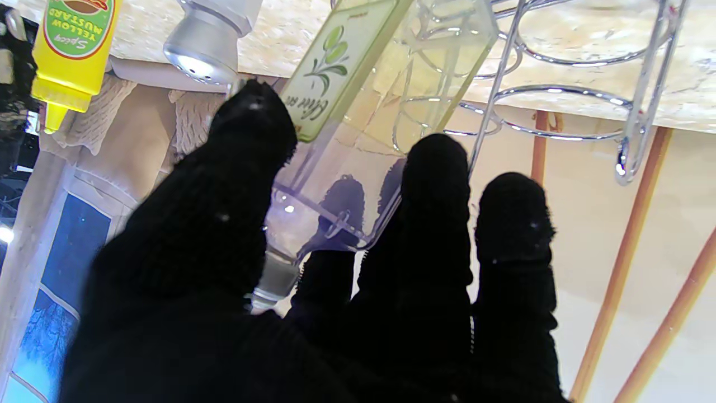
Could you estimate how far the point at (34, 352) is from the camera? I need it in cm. Approx. 61.7 centimetres
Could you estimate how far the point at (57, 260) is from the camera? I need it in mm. Approx. 630 millimetres
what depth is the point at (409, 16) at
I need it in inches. Approx. 4.0 inches
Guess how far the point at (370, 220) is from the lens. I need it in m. Approx. 0.115 metres
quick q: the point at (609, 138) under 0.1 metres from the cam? No
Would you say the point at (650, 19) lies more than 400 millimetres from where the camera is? No
